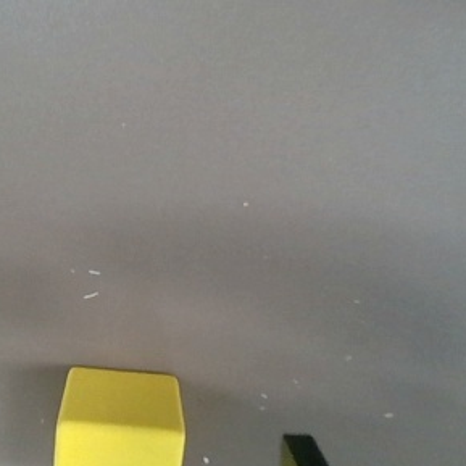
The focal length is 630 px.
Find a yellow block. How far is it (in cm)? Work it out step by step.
Position in the image: (120, 420)
Endpoints: (55, 449), (182, 459)
Size in the image = √((182 - 55)² + (459 - 449)²) = 127 px
Real size ≈ 5.0 cm
Distance = focal length · real size / size in the image = 630 · 5.0 / 127 = 24.8 cm
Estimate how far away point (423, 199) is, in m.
0.268
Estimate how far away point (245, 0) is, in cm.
25.2
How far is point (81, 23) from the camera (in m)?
0.254
